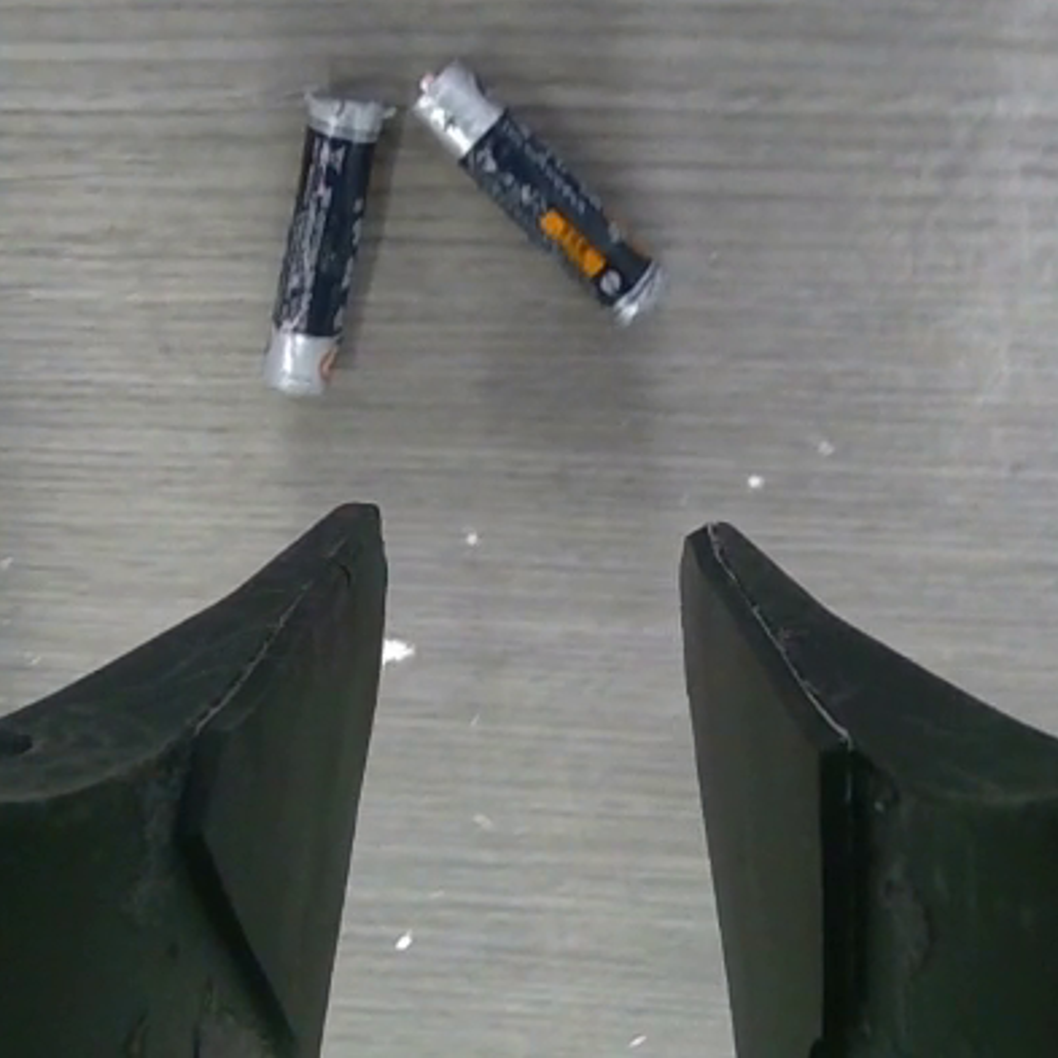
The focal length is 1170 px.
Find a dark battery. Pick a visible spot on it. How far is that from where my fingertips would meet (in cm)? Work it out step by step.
Where the fingertips would meet: at (529, 547), depth ≈ 14.9 cm
Dark battery: at (518, 170), depth ≈ 15.4 cm
Forward = object depth − fingertip depth = 15.4 − 14.9 = 0.5 cm
Right of the fingertips ≈ -0.2 cm
Down from the fingertips ≈ -4.9 cm
Total distance = √(forward² + right² + down²) = √(0.5² + (-0.2)² + (-4.9)²) = 4.9 cm
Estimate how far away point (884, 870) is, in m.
0.060
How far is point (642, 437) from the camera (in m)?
0.176
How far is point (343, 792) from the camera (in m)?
0.121
